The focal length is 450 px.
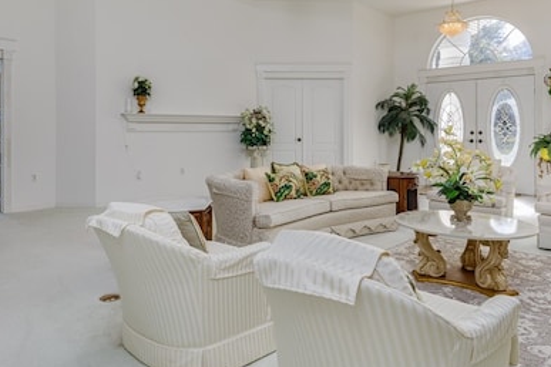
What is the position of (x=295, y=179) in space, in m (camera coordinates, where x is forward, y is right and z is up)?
(4.76, 0.20, 0.05)

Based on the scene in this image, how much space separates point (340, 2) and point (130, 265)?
7.02m

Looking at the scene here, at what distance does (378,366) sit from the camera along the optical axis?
148cm

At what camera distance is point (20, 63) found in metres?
5.81

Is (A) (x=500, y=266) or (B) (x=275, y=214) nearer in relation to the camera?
(A) (x=500, y=266)

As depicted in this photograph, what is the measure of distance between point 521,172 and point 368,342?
7676 millimetres

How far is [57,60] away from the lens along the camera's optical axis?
6126 mm

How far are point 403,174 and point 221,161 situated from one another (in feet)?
10.5

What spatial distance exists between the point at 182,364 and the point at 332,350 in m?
0.94

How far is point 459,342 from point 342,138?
6.99m

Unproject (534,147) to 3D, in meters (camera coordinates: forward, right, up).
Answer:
(7.42, 4.14, 0.61)

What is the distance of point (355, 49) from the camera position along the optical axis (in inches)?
315

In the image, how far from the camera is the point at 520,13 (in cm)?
762

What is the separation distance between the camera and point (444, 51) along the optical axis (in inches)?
341

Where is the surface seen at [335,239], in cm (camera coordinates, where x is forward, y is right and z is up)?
(147, 19, -17)

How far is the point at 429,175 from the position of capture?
368 centimetres

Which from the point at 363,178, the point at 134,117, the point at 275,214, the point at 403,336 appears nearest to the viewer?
the point at 403,336

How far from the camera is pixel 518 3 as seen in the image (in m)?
7.61

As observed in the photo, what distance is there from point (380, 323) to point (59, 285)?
2.82 m

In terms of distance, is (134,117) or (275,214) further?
(134,117)

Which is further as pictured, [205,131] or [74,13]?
[205,131]

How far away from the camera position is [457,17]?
7.35 metres

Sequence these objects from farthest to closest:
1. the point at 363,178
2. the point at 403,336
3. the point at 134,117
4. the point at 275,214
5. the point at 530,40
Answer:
the point at 530,40
the point at 134,117
the point at 363,178
the point at 275,214
the point at 403,336
